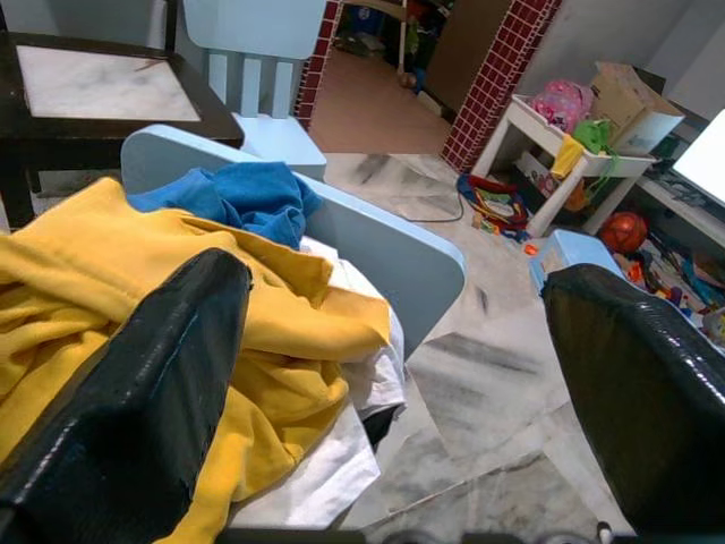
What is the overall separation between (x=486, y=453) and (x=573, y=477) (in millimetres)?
224

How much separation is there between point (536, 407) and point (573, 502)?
0.237m

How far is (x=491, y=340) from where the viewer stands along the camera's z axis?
133.0cm

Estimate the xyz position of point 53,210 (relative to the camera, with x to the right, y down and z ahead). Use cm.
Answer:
(-16.0, -3.1, 23.7)

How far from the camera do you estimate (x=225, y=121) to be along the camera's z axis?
912mm

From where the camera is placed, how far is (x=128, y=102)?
34.08 inches

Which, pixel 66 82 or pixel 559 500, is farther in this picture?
pixel 559 500

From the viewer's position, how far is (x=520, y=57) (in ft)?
5.750

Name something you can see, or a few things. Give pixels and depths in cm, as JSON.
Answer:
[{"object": "white cloth", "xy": [329, 452], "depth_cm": 27.4}]

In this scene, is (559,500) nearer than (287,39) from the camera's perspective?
Yes

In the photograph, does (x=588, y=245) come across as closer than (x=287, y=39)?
No

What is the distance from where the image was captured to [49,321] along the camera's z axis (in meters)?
0.193

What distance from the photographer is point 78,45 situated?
0.951m

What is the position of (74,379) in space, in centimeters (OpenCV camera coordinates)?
(-3.9, 1.5, 6.1)

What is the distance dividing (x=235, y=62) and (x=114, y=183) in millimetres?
1060

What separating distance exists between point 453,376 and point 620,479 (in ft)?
3.798

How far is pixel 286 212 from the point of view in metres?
0.367

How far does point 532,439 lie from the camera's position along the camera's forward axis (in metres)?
1.122
